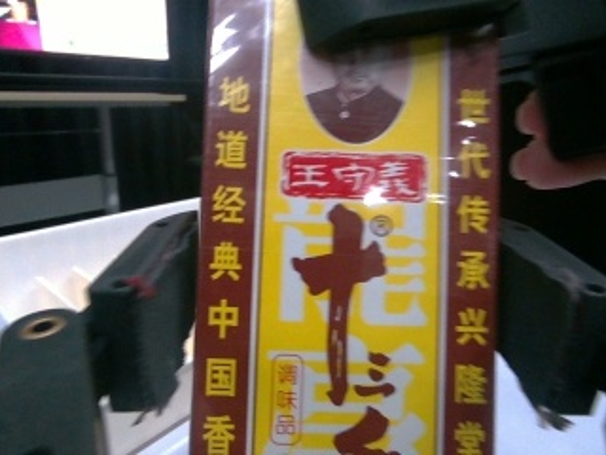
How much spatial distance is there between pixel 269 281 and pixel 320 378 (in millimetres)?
20

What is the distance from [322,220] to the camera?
0.078m

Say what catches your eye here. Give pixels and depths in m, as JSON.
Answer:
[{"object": "box", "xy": [341, 236], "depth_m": 0.078}]

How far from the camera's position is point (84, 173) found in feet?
6.407

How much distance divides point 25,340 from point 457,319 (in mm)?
72

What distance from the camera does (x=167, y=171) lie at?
2507 mm

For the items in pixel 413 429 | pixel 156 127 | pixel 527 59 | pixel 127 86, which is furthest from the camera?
pixel 156 127

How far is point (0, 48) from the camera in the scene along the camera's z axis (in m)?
1.353

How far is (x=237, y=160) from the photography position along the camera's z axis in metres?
0.079

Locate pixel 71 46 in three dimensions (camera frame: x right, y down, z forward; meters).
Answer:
(-0.849, -0.662, 1.482)

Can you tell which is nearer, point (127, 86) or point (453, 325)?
point (453, 325)

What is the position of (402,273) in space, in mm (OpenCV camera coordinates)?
(19, 9, 77)

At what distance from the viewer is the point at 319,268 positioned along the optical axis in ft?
0.255

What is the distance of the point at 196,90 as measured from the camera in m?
1.462

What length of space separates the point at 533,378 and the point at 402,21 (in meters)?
0.067

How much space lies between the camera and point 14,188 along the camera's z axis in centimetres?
155.2

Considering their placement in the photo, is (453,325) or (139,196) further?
(139,196)

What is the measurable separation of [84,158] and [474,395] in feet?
7.105
